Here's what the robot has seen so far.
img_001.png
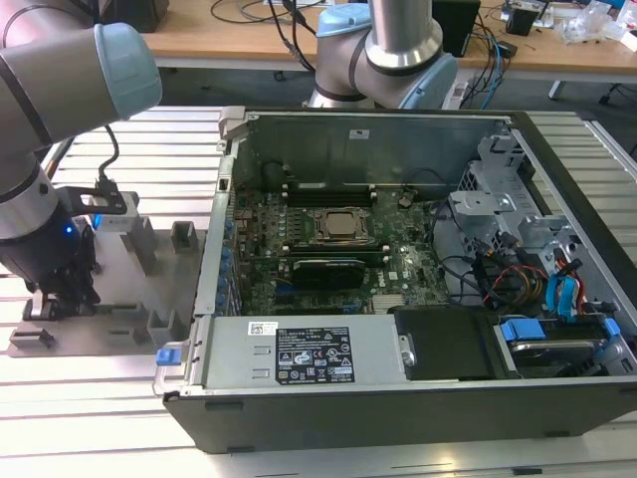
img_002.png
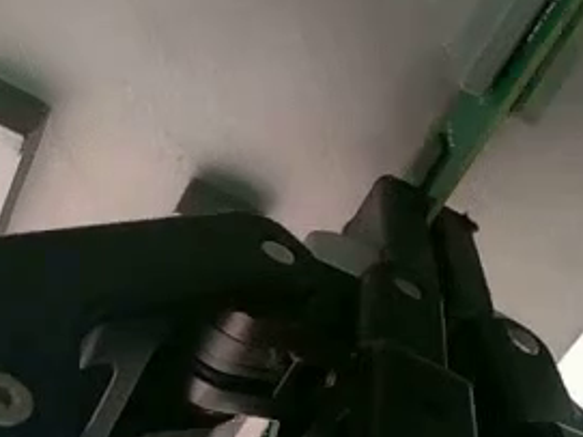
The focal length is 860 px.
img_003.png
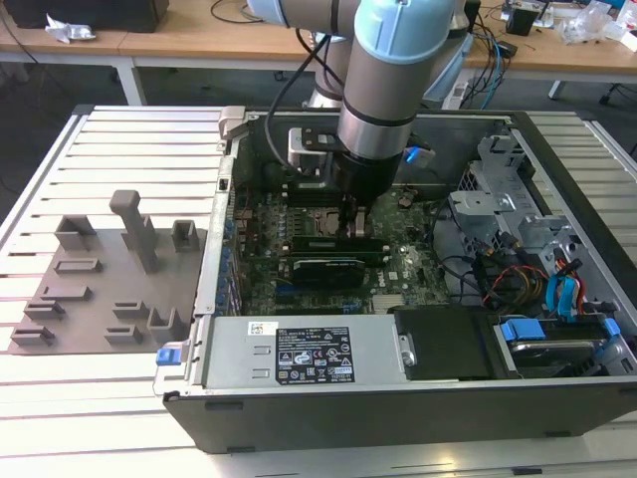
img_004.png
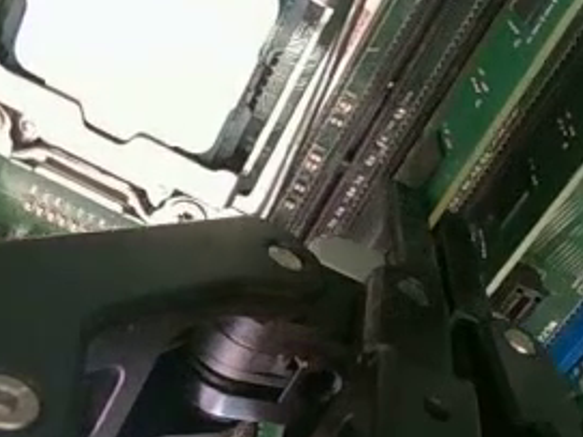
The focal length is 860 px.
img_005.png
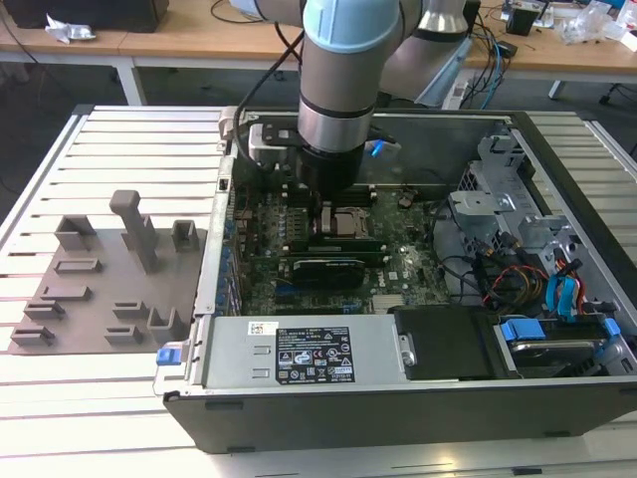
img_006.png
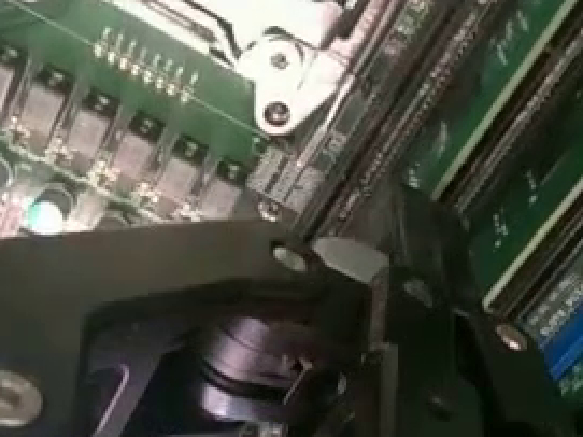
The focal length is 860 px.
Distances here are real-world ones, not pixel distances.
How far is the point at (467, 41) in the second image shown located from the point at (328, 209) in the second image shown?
2 inches.

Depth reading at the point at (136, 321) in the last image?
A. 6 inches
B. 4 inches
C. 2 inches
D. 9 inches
B

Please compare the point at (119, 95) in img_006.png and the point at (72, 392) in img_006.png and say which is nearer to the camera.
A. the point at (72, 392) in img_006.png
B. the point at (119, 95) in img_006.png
A

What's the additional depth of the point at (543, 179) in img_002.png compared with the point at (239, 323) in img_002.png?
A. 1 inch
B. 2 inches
B

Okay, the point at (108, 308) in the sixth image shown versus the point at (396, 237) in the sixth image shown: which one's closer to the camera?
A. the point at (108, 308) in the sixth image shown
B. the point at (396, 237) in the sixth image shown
A

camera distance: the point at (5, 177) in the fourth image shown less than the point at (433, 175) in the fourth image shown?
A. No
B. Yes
A

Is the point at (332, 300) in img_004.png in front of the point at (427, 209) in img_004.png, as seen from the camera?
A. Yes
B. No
A

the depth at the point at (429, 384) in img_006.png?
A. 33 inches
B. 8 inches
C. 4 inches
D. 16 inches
C

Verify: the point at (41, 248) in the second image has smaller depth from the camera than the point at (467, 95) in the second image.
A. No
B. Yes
B

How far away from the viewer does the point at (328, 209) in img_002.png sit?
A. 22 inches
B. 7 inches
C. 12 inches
B

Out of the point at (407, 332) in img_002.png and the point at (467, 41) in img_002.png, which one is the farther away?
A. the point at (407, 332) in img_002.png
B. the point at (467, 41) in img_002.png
B

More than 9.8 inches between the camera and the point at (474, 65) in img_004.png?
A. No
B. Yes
A

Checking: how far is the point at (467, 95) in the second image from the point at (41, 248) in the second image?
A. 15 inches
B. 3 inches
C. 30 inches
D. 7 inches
B

